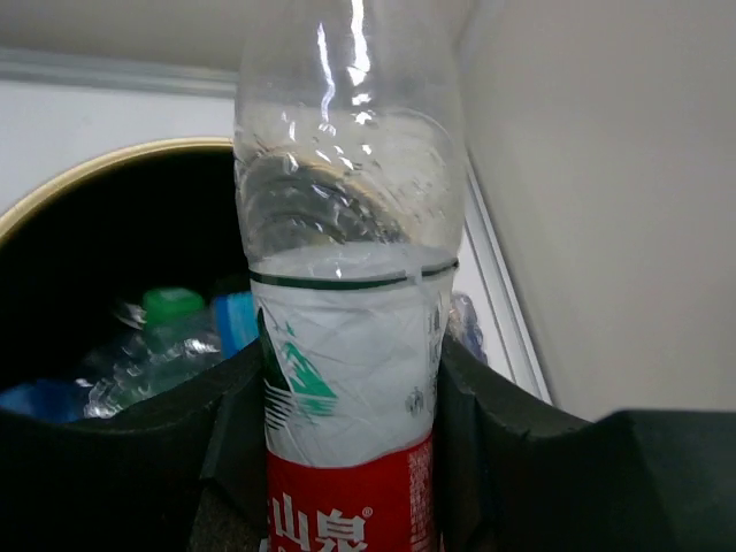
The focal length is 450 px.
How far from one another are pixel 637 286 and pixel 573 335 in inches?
4.07

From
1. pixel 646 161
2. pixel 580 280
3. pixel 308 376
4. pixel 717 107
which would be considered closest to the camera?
pixel 308 376

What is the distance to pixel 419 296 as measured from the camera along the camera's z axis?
0.099m

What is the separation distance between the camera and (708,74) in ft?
1.171

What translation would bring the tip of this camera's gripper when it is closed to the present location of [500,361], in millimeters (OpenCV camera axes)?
(151, 86, 383)

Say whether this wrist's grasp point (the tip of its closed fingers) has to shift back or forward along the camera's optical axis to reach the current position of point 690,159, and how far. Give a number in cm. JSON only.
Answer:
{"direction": "forward", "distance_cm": 22.4}

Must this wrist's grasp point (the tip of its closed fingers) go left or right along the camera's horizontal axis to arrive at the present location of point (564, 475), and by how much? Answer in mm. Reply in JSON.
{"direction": "right", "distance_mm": 24}

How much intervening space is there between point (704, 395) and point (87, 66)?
2.498 feet

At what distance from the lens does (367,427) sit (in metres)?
0.095

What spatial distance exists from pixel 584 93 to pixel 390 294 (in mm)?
487

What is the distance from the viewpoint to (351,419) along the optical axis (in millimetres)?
94

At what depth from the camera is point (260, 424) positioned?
101mm

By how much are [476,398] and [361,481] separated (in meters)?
0.033

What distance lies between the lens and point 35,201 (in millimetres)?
196

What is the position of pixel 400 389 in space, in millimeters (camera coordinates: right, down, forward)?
(5, 25, 97)

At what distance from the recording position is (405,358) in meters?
0.098

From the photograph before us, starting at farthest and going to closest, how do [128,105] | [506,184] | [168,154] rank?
1. [506,184]
2. [128,105]
3. [168,154]

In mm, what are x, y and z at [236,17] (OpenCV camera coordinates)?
(-186, -333, 585)

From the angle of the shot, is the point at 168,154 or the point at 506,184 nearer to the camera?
the point at 168,154

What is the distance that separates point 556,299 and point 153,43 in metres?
0.612

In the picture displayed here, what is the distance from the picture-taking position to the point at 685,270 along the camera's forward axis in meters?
0.379

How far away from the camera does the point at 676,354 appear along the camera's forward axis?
1.272ft

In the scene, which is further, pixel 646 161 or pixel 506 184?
pixel 506 184

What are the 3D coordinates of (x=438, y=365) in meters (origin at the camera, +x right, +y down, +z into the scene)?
(0.014, 0.022, 0.106)

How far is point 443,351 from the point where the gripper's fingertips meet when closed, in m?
0.043

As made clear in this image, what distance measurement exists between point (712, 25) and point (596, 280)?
0.781 ft

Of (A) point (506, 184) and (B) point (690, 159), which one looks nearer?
(B) point (690, 159)
